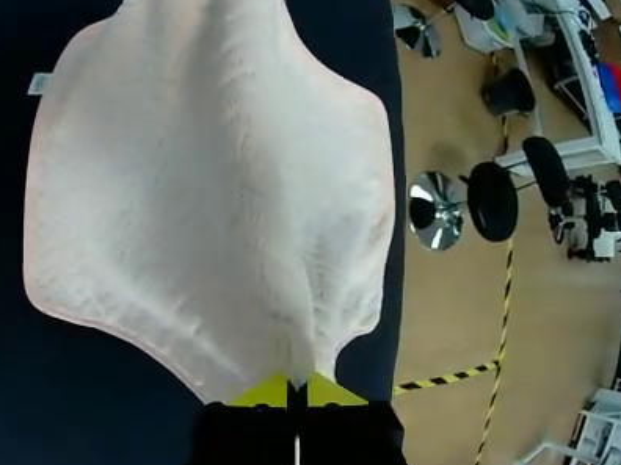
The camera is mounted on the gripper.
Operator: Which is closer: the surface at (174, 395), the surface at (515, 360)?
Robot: The surface at (174, 395)
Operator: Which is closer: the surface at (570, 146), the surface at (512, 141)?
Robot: The surface at (570, 146)
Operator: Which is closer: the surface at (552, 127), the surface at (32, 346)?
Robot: The surface at (32, 346)
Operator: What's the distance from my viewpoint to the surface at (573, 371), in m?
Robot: About 2.12m
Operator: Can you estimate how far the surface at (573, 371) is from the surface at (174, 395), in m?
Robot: About 3.34m
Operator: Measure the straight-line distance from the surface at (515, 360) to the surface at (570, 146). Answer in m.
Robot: About 1.34m
